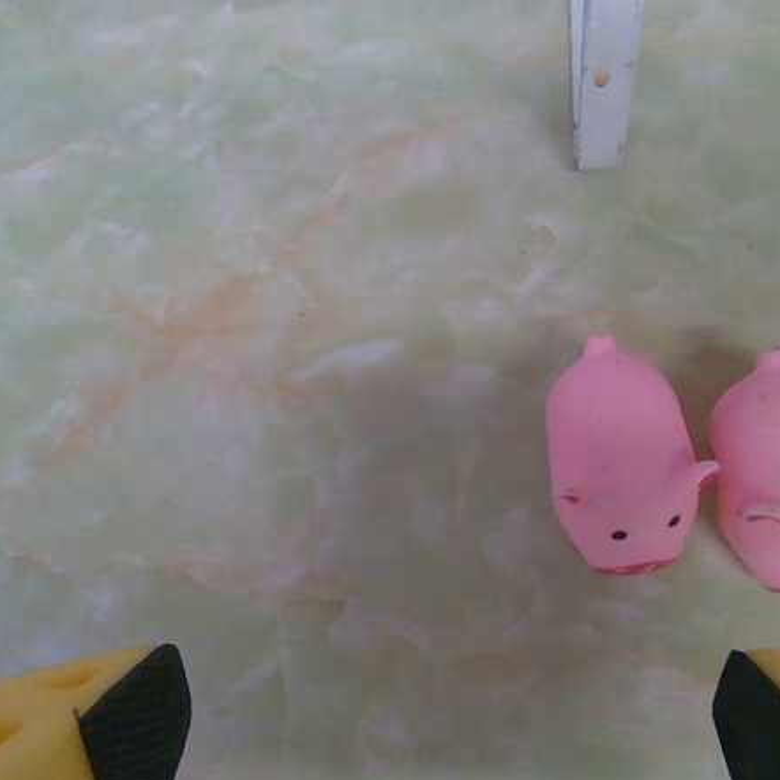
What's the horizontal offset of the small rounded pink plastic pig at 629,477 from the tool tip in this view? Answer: 34 millimeters right
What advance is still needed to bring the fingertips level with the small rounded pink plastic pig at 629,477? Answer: 47 millimeters
